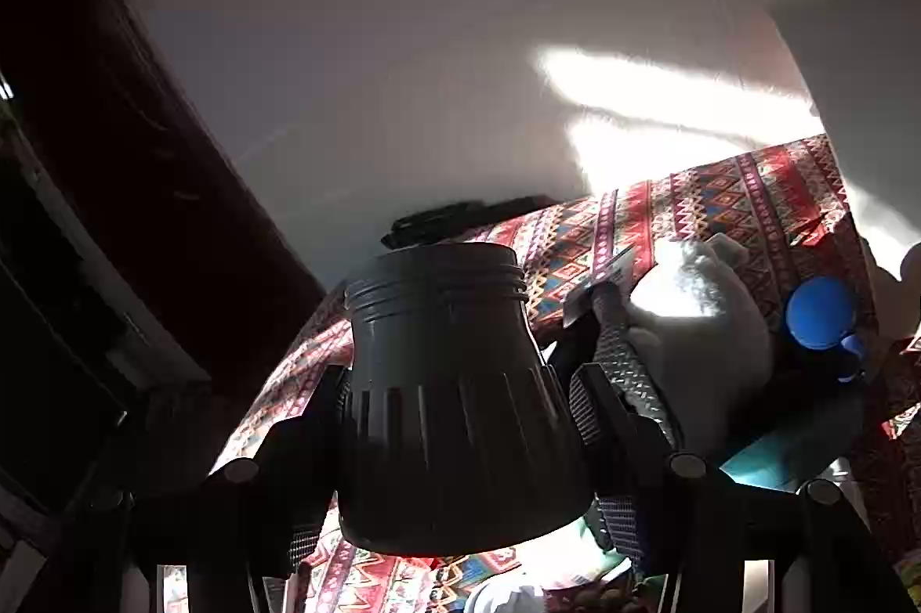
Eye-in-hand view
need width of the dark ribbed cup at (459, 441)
Around 3.9 centimetres, I'd say.
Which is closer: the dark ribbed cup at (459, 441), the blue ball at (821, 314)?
The closer one is the dark ribbed cup.
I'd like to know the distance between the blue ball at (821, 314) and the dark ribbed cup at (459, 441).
approx 28.7 centimetres
